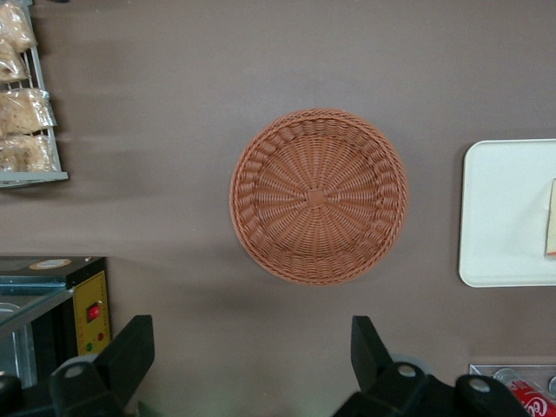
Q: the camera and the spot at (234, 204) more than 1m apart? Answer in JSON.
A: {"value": false}
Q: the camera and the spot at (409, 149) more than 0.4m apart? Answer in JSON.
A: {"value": true}
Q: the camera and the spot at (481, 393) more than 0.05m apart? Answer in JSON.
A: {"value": true}
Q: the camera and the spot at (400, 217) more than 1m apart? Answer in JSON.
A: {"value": false}
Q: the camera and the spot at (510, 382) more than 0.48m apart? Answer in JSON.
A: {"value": true}
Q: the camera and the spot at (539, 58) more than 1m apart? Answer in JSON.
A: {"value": false}
